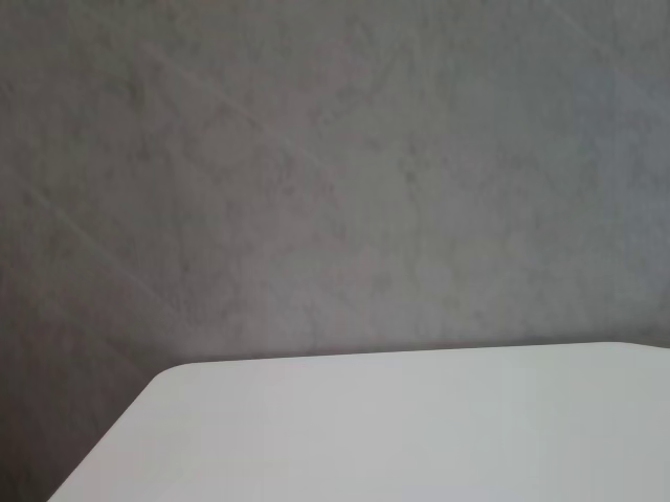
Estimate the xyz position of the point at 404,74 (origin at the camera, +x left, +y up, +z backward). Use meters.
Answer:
(-0.058, 0.136, -0.485)

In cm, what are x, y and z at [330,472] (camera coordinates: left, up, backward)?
(-0.1, -12.7, -37.2)

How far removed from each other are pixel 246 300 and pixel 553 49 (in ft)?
1.012

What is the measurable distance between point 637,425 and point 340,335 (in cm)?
23.1

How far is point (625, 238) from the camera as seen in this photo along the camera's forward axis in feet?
1.686

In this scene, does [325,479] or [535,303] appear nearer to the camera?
[325,479]

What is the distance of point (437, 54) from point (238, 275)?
0.767ft

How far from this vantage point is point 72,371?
55.2 centimetres

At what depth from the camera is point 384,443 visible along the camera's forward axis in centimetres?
39.8

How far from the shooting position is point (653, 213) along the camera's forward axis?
50.9 centimetres

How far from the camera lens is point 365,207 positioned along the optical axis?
0.511 m

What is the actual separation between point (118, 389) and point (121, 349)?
3.7cm

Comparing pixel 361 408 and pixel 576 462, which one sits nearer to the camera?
pixel 576 462

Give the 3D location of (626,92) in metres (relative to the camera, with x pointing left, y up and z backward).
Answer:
(-0.226, 0.122, -0.487)

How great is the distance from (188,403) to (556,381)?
0.881 ft

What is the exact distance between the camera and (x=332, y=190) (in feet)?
1.666

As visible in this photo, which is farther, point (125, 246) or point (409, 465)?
point (125, 246)

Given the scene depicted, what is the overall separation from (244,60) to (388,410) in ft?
0.915

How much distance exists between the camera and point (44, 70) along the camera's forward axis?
489mm

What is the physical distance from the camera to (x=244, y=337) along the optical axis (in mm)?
541

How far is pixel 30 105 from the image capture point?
0.496 meters
